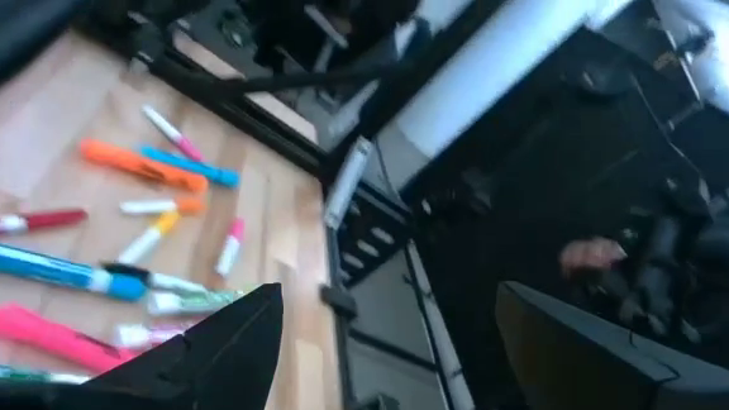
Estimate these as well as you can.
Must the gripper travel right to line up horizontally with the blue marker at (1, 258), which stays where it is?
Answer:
Nope.
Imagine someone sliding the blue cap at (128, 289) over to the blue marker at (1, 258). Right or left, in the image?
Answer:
Left.
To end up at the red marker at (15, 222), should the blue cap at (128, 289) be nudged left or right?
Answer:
Left.
